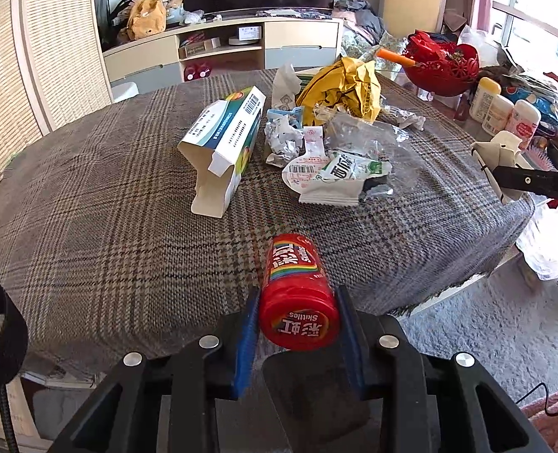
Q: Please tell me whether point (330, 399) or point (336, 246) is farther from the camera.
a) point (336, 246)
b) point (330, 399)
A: b
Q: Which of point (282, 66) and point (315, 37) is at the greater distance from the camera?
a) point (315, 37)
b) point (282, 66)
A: a
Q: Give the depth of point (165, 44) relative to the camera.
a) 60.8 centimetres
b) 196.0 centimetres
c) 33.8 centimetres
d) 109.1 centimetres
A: d
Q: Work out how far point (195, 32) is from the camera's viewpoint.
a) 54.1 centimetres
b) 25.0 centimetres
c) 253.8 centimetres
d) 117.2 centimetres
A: d
